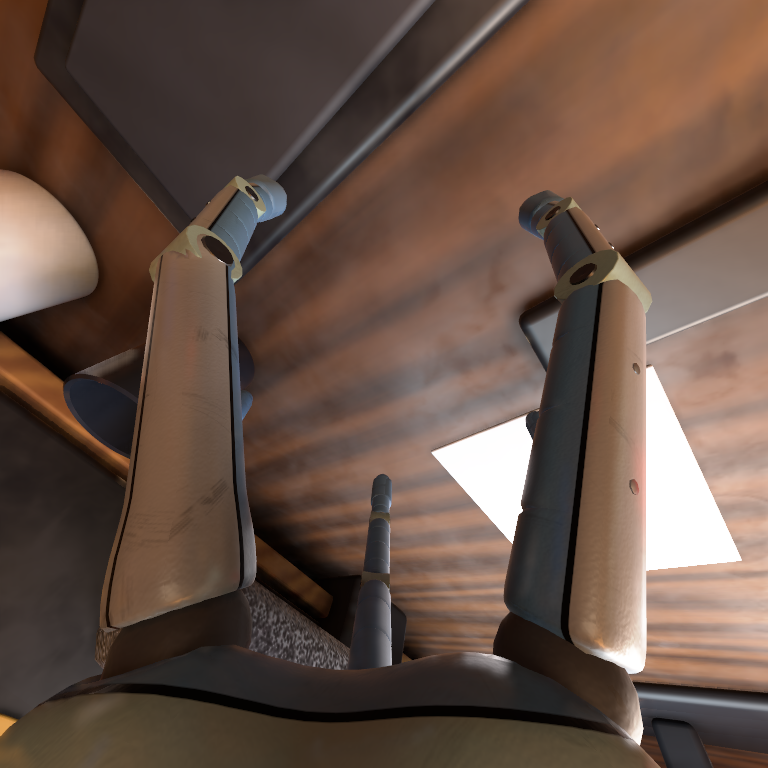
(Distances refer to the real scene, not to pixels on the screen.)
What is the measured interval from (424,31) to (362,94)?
3.1cm

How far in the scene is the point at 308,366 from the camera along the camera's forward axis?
0.232 metres

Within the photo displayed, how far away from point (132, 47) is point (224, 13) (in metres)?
0.051

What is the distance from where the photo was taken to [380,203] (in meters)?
0.160

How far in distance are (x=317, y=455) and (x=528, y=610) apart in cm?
27.3

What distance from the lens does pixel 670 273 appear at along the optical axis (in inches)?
5.36

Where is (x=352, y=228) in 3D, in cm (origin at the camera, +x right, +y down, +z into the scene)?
(-1.9, -9.2, 17.0)

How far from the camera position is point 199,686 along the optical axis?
0.025 metres

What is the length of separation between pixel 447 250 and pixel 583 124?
7.4 cm

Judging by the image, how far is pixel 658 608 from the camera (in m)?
0.304

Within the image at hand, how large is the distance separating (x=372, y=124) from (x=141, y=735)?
0.185m

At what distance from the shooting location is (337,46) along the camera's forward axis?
0.118 meters

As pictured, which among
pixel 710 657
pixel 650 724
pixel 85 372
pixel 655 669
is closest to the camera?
pixel 85 372

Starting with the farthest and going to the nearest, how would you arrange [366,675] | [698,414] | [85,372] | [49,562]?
[49,562]
[698,414]
[85,372]
[366,675]

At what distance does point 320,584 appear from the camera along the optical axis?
0.434 meters

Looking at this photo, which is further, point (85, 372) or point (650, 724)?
point (650, 724)

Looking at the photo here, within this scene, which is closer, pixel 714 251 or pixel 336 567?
pixel 714 251

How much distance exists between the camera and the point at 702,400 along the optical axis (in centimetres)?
17.9

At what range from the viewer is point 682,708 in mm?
380

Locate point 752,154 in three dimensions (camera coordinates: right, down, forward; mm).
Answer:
(154, -96, 120)

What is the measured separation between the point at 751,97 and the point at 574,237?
12.3cm

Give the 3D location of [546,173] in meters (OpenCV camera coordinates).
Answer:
(0.078, -0.101, 0.138)

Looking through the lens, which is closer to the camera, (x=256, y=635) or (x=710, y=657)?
(x=256, y=635)
